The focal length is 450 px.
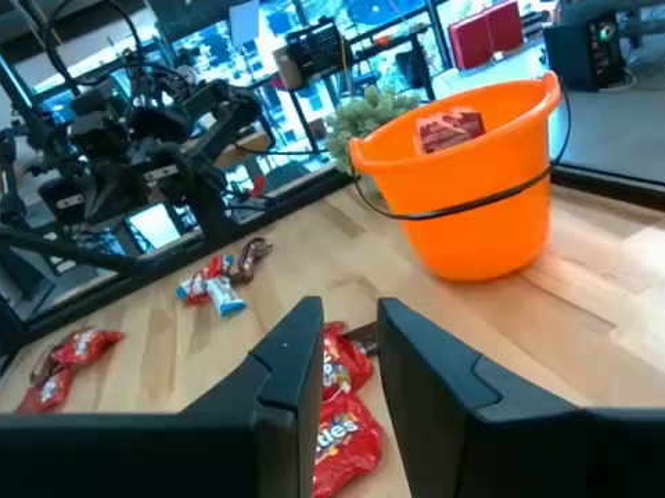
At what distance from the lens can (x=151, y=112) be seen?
62.9 centimetres

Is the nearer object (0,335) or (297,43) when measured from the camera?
(0,335)

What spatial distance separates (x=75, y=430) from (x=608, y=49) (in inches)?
163.74

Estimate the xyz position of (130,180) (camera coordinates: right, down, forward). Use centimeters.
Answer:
(-24.9, -8.5, 54.6)

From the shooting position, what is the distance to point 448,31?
4.086 metres

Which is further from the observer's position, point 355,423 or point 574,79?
point 574,79

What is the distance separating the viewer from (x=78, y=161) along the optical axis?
0.571 m

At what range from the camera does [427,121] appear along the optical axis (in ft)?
1.474

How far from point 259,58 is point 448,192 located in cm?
367.2

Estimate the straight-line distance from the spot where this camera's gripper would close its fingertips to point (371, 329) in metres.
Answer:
0.275

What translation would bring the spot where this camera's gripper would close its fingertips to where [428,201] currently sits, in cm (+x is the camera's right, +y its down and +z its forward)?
(6.5, -5.4, 22.9)

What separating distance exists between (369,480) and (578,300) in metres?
0.197

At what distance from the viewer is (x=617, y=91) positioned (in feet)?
10.592

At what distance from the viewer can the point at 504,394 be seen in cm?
6.2

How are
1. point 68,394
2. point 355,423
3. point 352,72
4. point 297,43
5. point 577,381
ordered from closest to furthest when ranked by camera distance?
point 577,381, point 355,423, point 68,394, point 297,43, point 352,72

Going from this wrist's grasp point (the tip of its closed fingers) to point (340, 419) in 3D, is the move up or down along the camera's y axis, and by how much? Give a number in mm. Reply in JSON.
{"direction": "down", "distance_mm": 99}

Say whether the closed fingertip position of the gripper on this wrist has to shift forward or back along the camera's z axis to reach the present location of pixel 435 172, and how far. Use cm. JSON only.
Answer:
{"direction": "forward", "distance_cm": 20.8}

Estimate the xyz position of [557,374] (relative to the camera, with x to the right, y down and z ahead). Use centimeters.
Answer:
(14.1, 7.8, 28.4)

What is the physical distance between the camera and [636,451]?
0.037m

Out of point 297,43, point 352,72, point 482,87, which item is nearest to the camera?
point 482,87

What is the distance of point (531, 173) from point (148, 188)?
44.8 cm

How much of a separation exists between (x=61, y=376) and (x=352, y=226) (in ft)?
1.324

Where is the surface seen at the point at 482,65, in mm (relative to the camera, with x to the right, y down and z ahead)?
(1411, -1725, 4245)

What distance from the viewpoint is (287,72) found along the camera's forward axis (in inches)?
129.71

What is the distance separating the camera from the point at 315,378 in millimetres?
82

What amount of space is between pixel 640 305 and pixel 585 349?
0.054 meters

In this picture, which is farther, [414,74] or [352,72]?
[414,74]
